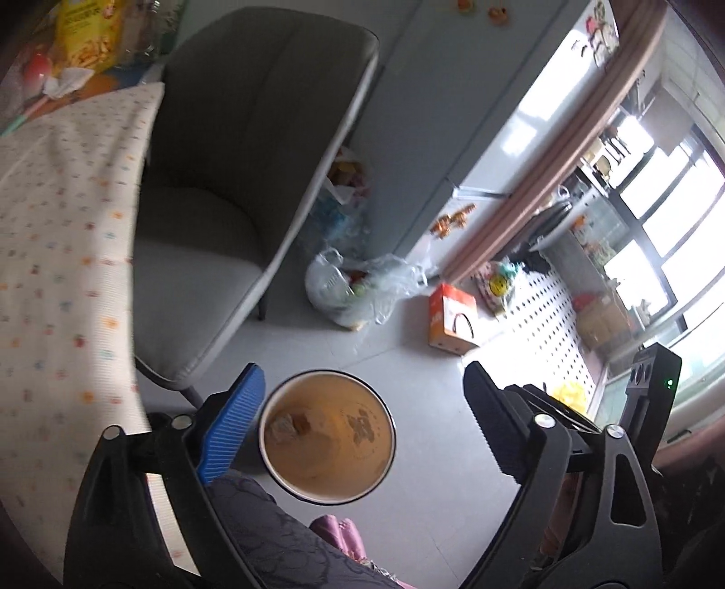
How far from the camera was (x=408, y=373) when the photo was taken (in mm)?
1034

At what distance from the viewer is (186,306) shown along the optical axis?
411 mm

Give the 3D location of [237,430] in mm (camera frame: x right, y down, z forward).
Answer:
(-46, 52, 86)

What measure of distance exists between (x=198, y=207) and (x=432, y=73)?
0.77 meters

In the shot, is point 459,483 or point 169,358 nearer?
point 169,358

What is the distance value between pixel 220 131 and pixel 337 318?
2.329 feet

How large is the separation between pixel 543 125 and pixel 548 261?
209.6cm

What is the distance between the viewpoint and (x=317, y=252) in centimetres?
99.8

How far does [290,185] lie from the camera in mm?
452

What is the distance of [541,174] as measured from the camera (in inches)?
33.39

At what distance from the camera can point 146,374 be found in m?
0.34

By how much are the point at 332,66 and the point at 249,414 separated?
50.1cm

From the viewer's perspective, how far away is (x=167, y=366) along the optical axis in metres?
0.35

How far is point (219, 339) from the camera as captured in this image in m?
0.42

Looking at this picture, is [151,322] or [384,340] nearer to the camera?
[151,322]

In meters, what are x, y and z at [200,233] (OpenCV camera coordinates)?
(-0.335, -0.117, 0.500)

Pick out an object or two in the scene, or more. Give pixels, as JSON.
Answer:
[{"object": "dotted tablecloth table", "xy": [59, 253]}]
